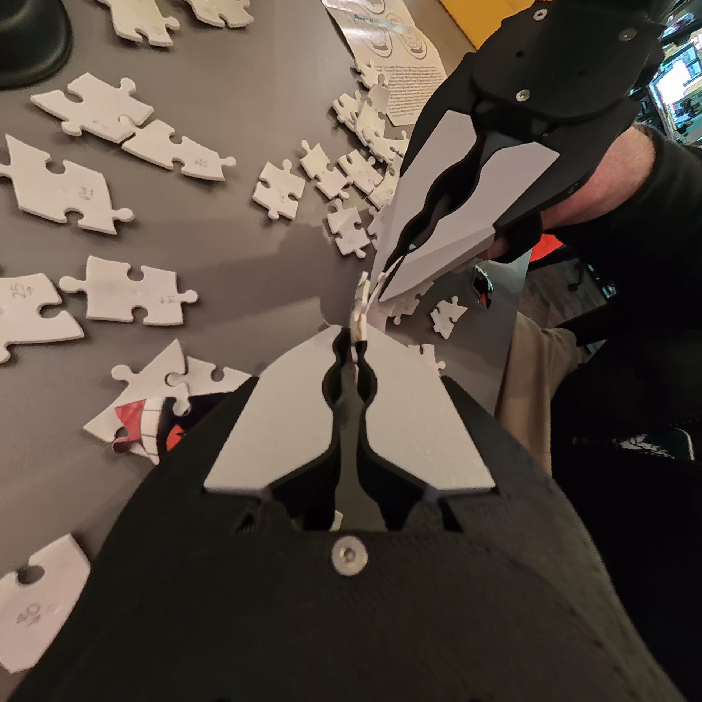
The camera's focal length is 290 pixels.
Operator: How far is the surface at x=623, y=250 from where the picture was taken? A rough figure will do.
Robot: 0.23 m.
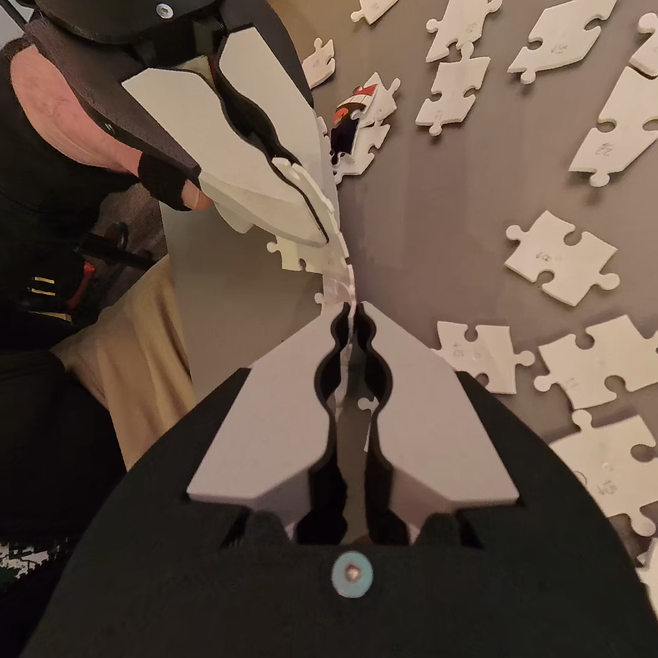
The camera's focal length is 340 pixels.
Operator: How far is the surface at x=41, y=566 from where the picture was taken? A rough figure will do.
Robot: 0.20 m.
